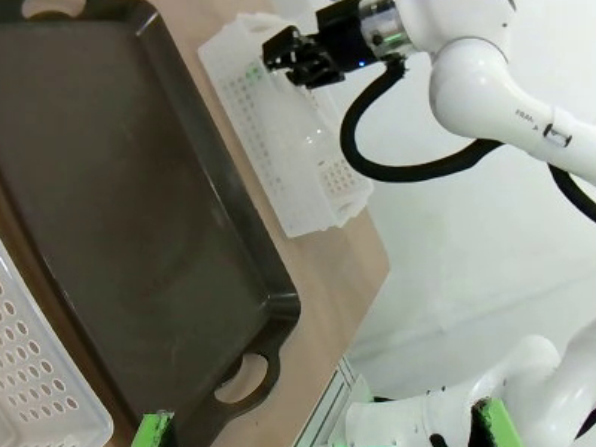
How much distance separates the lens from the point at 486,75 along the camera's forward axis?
53.6 cm

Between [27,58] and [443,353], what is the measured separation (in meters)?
1.642

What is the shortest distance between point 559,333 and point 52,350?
1676 mm

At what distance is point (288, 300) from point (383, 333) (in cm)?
129.2

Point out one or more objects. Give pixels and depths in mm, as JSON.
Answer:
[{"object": "tray", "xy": [113, 195], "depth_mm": 432}]

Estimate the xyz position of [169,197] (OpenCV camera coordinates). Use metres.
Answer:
(-0.121, -0.025, 0.500)

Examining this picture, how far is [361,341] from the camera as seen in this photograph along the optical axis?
1844 mm

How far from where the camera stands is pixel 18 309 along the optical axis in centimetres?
24.7

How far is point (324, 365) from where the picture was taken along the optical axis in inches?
25.76

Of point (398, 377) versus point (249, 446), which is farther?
point (398, 377)

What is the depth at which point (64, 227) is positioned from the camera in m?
0.373

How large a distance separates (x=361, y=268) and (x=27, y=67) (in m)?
0.628

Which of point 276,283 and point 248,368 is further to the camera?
point 276,283

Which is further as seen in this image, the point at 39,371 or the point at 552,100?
the point at 552,100

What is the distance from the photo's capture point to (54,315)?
0.340 meters

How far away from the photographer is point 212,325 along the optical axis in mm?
486

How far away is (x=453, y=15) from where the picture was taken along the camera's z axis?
56.6cm

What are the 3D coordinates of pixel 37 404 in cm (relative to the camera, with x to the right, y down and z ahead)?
(-14.7, 9.9, 26.8)
